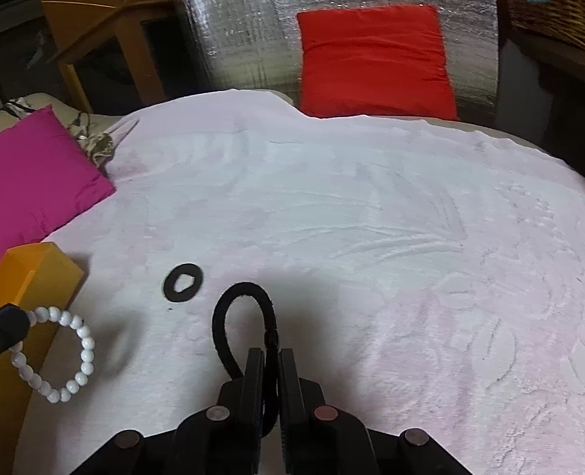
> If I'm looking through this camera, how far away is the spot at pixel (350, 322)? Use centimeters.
Roughly 21.1cm.
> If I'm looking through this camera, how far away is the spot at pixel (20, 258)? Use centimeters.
Roughly 32.4cm.
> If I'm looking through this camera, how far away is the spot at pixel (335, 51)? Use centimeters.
Roughly 67.5cm.
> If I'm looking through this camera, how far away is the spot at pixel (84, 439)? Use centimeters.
Roughly 15.7cm.
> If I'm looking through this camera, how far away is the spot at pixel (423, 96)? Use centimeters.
Roughly 61.5cm.
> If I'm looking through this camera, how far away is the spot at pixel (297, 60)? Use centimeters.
Roughly 84.8cm.
